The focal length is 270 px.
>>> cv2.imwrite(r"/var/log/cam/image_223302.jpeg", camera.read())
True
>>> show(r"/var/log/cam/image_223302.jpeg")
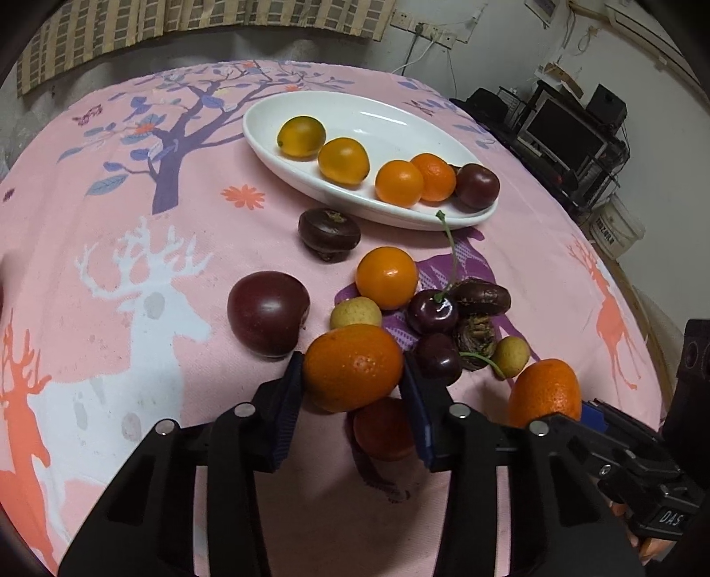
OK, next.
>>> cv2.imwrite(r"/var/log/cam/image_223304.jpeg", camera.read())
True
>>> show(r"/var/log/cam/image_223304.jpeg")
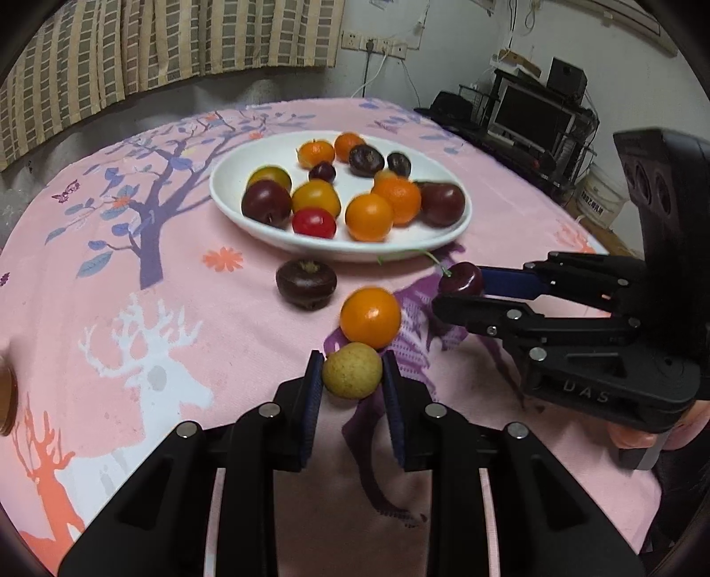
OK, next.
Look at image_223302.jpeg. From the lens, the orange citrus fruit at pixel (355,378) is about 9.6 cm away.
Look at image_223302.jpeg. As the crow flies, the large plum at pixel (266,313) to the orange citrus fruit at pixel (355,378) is 4.4 cm.
